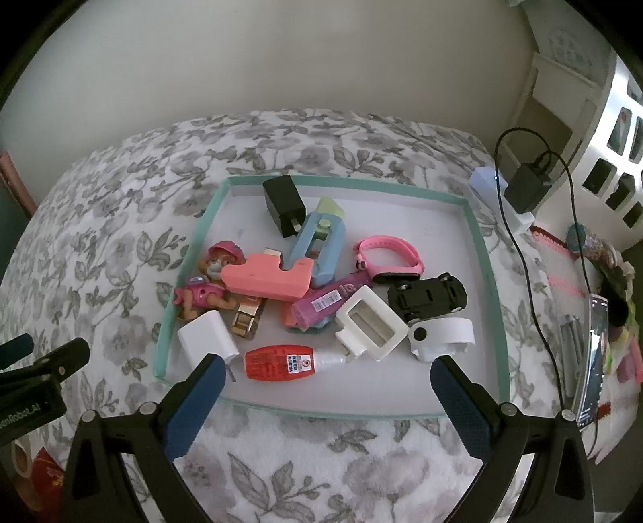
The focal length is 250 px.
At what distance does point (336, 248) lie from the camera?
0.658 ft

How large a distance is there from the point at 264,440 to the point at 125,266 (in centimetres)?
25.8

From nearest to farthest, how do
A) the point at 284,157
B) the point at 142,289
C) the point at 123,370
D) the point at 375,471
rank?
1. the point at 375,471
2. the point at 123,370
3. the point at 142,289
4. the point at 284,157

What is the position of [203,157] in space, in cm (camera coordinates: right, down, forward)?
(-19.8, -20.5, 32.9)

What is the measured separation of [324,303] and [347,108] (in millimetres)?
463

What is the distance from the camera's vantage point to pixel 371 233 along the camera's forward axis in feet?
0.82

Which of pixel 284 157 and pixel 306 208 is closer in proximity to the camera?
pixel 306 208

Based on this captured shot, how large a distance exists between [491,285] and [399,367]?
122mm

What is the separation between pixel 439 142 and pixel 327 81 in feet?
0.85

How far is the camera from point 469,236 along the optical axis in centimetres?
24.6

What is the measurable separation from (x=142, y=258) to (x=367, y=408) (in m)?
0.29

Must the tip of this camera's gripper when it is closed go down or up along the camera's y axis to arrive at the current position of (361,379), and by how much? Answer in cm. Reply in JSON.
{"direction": "down", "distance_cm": 4.0}

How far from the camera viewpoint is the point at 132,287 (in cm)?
22.1

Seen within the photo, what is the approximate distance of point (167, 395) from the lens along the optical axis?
69 mm

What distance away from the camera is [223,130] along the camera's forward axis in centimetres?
37.5

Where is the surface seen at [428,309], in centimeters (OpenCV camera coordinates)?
(8.3, 2.1, 18.8)

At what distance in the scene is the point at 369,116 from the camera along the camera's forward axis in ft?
1.31

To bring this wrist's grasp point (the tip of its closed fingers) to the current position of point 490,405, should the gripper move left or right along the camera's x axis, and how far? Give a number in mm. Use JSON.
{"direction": "right", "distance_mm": 55}

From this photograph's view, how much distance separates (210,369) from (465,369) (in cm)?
20.0

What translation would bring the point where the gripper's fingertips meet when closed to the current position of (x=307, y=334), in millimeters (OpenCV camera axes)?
(-16, 6, 71)

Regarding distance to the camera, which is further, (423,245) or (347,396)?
(423,245)

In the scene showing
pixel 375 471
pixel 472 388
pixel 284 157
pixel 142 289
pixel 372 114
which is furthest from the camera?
pixel 372 114

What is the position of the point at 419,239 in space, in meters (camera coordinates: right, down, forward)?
(0.101, -0.047, 0.250)

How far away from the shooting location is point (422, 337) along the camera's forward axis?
0.533 ft

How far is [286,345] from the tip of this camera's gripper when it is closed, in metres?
0.06

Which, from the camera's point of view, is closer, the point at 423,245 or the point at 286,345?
the point at 286,345

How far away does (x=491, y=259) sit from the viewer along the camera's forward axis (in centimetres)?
24.6
